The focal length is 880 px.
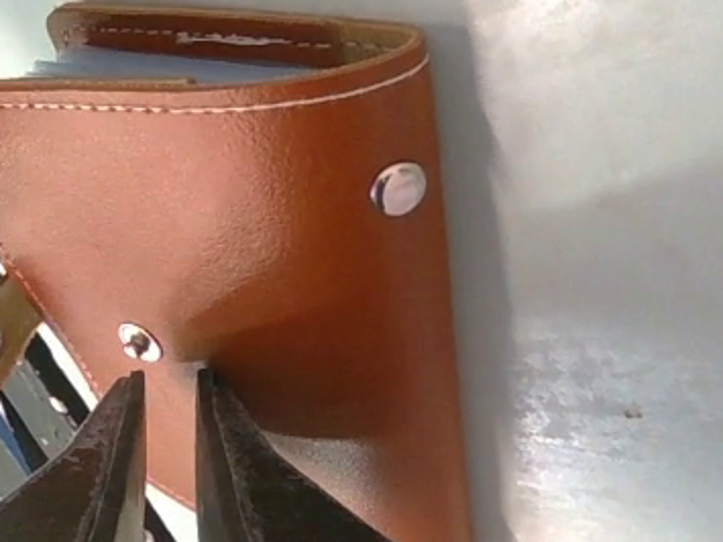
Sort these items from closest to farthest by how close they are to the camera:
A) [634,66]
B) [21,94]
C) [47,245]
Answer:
[634,66], [21,94], [47,245]

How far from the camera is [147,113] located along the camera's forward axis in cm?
10.4

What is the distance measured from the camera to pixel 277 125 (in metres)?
0.099

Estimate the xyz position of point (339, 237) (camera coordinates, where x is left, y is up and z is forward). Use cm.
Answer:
(0.3, 0.4, 10.8)

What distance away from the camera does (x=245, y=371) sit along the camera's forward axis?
13.3 cm

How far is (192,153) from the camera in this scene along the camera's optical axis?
106 millimetres

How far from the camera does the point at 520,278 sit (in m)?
0.115

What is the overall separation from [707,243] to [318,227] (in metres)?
0.041

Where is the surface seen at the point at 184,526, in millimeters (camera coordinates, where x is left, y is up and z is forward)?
(49, -71, 239)

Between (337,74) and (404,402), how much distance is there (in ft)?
0.161

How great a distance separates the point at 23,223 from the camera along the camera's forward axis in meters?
0.135

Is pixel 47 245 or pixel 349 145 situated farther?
pixel 47 245

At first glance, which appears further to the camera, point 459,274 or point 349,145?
point 459,274

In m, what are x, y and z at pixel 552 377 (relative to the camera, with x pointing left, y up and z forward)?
(-0.024, -0.014, 0.121)

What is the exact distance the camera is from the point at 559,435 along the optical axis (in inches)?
4.97

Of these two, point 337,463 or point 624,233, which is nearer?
point 624,233

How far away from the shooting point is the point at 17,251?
0.464ft

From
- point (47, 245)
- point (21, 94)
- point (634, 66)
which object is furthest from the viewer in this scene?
point (47, 245)

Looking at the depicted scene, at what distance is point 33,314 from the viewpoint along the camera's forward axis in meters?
0.159

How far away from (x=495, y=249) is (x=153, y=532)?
181 millimetres

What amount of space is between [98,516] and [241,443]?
0.027m

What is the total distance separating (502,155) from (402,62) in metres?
0.017

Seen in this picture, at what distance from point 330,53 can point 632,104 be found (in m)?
0.035
